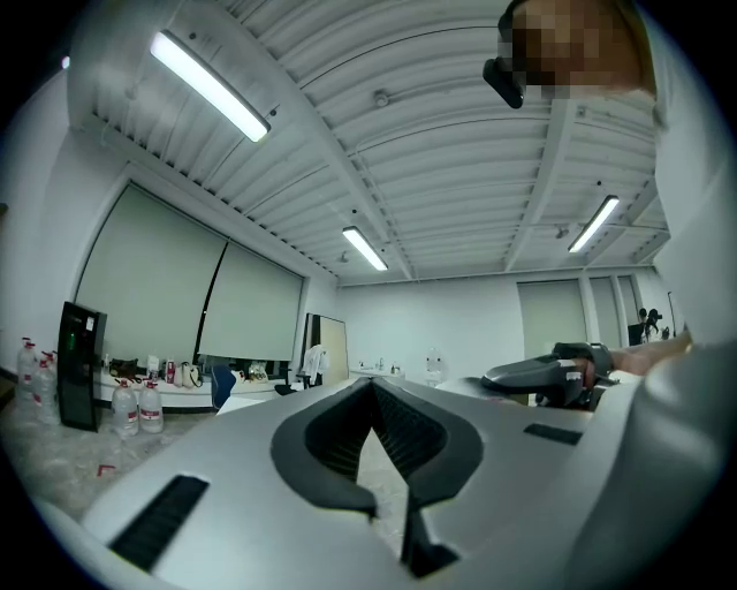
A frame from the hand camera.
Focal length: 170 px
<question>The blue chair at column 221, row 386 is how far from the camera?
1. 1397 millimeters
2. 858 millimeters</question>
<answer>1. 1397 millimeters</answer>
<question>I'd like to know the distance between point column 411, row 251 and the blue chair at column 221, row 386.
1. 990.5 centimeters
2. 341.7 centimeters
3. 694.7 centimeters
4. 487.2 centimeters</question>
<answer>2. 341.7 centimeters</answer>
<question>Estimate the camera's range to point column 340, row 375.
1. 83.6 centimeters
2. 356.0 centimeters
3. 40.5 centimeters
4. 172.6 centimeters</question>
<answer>2. 356.0 centimeters</answer>
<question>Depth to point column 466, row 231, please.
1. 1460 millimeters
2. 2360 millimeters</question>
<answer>2. 2360 millimeters</answer>
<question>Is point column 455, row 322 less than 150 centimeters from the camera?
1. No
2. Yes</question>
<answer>1. No</answer>
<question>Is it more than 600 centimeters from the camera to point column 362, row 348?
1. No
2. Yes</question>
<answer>1. No</answer>
